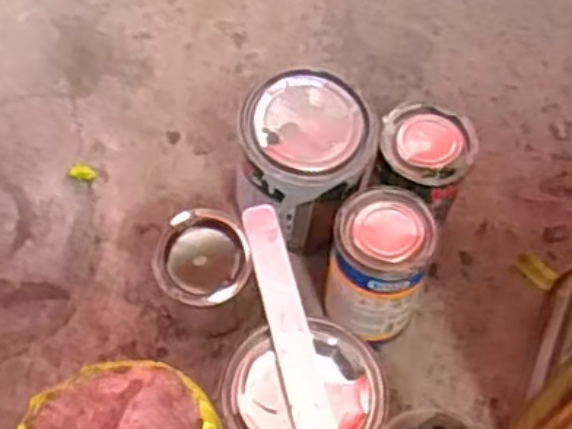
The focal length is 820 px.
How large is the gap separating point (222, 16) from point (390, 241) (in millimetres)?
347

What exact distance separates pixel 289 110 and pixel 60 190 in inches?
9.47

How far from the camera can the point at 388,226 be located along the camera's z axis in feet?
1.907

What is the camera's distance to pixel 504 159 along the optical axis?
2.475ft

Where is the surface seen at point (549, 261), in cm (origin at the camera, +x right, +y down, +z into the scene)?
(22.5, 4.0, 70.1)

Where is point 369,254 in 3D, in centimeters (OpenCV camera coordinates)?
(5.9, 2.8, 57.5)

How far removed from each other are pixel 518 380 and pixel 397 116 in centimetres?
23.2

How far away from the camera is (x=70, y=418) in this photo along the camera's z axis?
305 millimetres

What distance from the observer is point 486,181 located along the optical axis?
742 mm

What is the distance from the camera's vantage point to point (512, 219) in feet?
2.376

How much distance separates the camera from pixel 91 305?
688 millimetres

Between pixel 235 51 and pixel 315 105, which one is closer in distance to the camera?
pixel 315 105

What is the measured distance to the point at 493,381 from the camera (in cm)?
65.6

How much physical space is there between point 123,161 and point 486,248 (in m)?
0.334

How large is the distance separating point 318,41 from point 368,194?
26.0cm

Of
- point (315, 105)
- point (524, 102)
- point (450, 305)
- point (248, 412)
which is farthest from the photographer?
point (524, 102)

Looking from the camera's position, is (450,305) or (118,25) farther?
(118,25)

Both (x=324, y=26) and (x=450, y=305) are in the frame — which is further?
(x=324, y=26)

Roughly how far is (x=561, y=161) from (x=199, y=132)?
333 mm

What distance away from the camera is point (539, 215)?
2.388ft

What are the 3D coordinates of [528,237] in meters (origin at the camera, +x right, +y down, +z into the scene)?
(0.212, 0.020, 0.716)

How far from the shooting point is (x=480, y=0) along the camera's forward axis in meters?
0.830

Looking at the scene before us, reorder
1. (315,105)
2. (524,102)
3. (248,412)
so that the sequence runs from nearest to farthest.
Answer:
1. (248,412)
2. (315,105)
3. (524,102)
